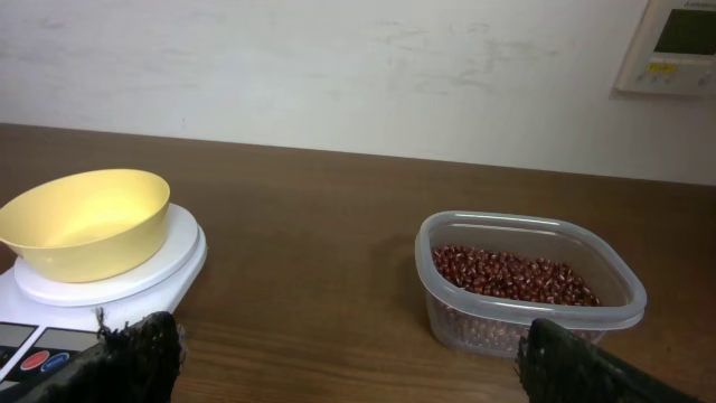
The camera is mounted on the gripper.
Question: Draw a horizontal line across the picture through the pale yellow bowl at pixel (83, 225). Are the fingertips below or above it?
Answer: The fingertips appear below the pale yellow bowl at pixel (83, 225) in the picture.

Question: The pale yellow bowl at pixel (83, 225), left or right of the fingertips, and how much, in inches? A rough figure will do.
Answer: I need to move sideways to line up with the pale yellow bowl at pixel (83, 225), and the move is 10 in to the left.

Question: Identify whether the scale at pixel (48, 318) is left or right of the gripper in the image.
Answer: With the gripper as reference, the scale at pixel (48, 318) sits to the left.

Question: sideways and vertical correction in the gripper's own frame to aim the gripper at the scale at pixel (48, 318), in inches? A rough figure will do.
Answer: Aligning the claw with the scale at pixel (48, 318) in the gripper's own frame takes 9 in to the left and 5 in down.

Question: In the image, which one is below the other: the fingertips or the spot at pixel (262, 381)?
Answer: The spot at pixel (262, 381) appears below the fingertips in the image.

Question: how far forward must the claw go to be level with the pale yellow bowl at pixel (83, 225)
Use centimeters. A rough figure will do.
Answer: The pale yellow bowl at pixel (83, 225) lies ahead of the gripper tips, along the gripper axis, by 22 cm.

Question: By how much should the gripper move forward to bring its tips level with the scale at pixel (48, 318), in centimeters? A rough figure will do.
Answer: The fingertips would come level with the scale at pixel (48, 318) after a forward move of 13 cm.

